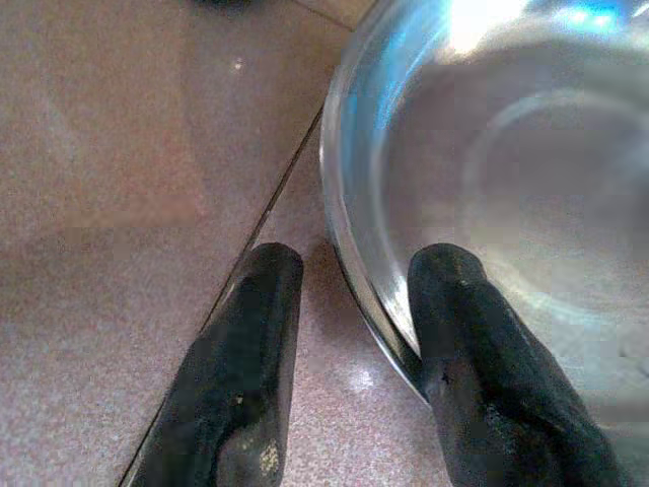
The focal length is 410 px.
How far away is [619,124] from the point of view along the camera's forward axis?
0.15 m

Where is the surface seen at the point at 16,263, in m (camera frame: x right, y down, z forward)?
(-0.078, 0.005, 0.102)

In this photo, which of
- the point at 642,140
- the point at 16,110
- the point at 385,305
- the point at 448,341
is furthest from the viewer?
the point at 642,140

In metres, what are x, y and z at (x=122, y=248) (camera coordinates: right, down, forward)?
(-0.056, 0.001, 0.111)

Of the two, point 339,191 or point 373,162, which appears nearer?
point 339,191

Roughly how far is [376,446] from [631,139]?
0.464ft

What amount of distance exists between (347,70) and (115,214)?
0.261 feet

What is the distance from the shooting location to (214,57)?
157 mm

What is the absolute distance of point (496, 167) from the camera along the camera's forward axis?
139 millimetres

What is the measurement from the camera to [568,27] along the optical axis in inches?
6.11

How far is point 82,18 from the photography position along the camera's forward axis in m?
0.15

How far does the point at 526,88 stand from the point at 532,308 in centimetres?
8.5

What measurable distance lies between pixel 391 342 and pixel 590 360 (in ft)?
0.20

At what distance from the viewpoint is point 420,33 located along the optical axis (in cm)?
13.7

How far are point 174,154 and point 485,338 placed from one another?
108 mm

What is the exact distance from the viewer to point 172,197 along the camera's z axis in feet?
0.40

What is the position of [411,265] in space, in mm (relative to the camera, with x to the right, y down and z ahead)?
(20, 5, 95)

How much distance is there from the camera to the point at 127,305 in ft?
0.34

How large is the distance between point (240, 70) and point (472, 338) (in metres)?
0.14

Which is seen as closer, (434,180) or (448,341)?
(448,341)

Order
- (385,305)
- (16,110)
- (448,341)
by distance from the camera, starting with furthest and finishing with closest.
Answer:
(16,110), (385,305), (448,341)

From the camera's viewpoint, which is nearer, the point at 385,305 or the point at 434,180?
the point at 385,305

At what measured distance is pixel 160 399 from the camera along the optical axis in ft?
0.32
